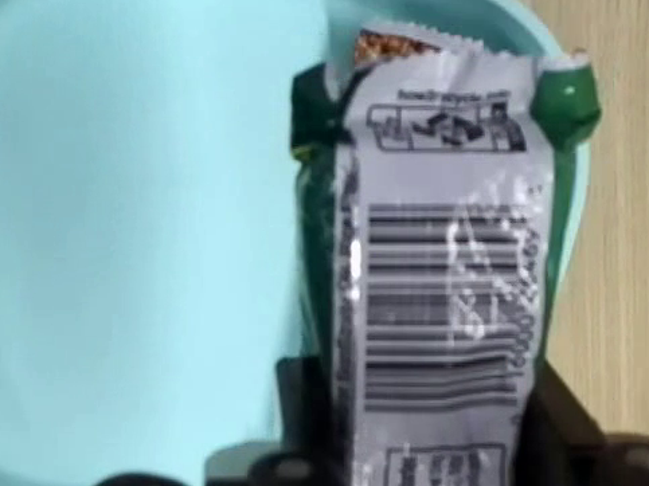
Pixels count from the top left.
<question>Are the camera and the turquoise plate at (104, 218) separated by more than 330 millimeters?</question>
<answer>No.</answer>
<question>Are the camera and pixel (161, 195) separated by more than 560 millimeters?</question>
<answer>No.</answer>
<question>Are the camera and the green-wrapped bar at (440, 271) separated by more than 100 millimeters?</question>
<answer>Yes.</answer>
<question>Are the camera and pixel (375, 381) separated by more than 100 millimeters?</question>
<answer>Yes.</answer>
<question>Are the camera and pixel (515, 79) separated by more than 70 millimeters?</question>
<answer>Yes.</answer>
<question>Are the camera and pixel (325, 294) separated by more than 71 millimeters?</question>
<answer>Yes.</answer>
